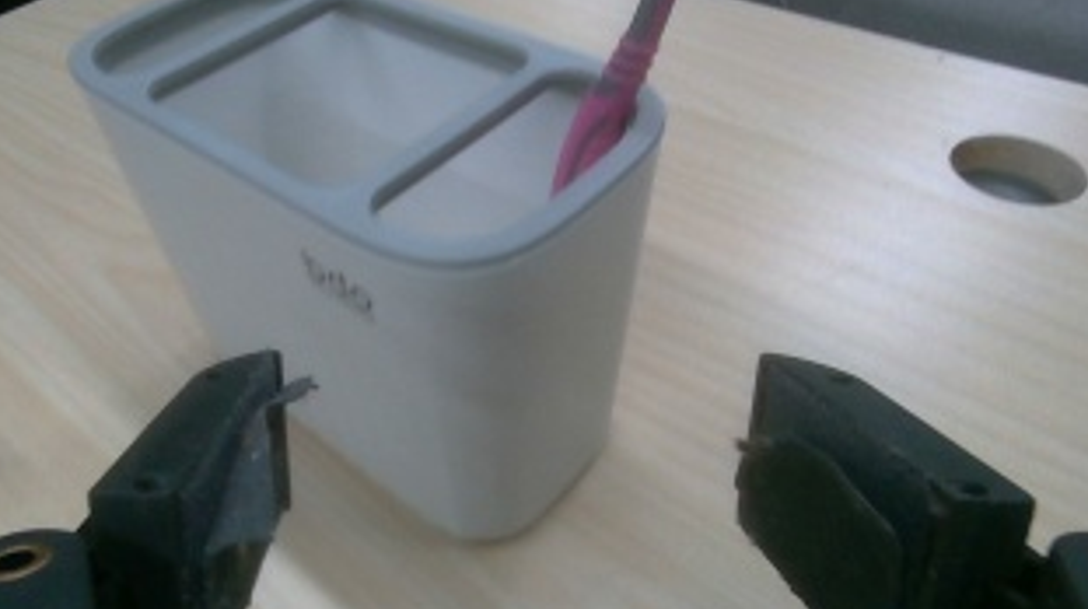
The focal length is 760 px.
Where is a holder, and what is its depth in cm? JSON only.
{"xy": [390, 313], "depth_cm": 15.4}
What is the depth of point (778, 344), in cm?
26.3
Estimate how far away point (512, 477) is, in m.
0.194
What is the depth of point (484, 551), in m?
0.219
